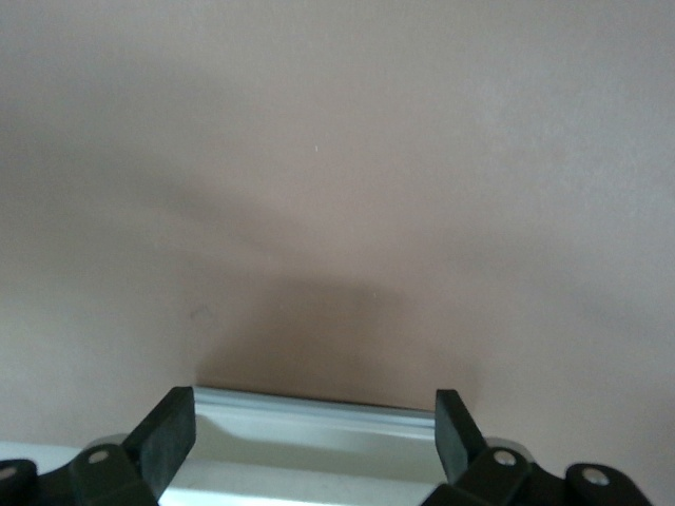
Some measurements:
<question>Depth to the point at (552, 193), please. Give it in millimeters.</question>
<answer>approximately 312 mm</answer>
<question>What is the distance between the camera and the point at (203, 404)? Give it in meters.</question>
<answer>approximately 0.371 m</answer>
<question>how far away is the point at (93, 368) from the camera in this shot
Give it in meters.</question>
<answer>approximately 0.386 m</answer>
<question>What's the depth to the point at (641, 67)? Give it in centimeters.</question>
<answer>approximately 28.0 cm</answer>
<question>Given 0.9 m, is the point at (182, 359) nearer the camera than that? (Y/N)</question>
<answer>Y</answer>
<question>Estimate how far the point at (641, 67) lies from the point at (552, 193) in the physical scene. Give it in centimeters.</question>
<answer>approximately 9.9 cm</answer>
